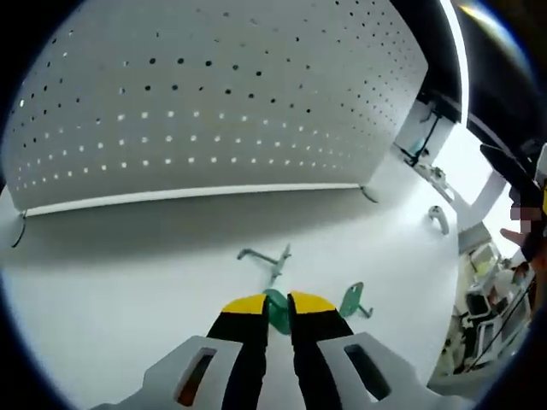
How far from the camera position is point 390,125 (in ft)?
0.938

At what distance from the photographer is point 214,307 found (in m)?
0.123

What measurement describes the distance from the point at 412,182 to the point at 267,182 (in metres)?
0.935

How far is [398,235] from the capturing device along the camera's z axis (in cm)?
30.3

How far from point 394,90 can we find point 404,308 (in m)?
0.351

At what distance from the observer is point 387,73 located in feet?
0.614

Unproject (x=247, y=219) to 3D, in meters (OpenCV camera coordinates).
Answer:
(-0.033, 0.012, 0.209)

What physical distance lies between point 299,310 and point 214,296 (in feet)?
0.273

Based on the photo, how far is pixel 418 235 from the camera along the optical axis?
1.117 ft

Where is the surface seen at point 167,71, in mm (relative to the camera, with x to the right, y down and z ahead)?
(-91, -116, 98)

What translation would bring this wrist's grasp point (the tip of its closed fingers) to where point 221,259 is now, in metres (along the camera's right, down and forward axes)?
(-0.048, -0.004, 0.035)

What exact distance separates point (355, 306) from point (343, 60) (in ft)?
0.911

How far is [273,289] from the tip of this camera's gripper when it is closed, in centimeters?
3.0

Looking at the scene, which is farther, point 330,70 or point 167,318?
point 330,70

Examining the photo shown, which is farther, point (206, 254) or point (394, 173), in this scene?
point (394, 173)

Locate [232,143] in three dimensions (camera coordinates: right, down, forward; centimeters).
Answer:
(-4.8, -7.2, 18.5)

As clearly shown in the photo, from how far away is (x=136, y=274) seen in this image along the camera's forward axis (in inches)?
4.47

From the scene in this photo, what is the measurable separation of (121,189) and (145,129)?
0.077 metres

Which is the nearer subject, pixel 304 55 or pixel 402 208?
pixel 304 55

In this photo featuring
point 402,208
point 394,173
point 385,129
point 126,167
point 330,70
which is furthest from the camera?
point 394,173

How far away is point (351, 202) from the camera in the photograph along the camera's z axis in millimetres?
329

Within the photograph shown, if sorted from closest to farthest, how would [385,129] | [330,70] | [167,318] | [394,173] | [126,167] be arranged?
[167,318]
[126,167]
[330,70]
[385,129]
[394,173]

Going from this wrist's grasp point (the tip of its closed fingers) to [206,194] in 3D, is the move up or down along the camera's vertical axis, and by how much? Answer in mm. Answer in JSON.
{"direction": "up", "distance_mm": 69}

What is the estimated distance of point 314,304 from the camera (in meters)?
0.084

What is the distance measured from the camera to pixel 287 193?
27.7 cm

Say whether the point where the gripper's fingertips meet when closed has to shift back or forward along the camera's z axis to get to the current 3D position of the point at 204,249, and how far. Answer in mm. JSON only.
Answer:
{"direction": "forward", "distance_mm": 36}

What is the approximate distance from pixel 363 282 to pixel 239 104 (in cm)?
24.3
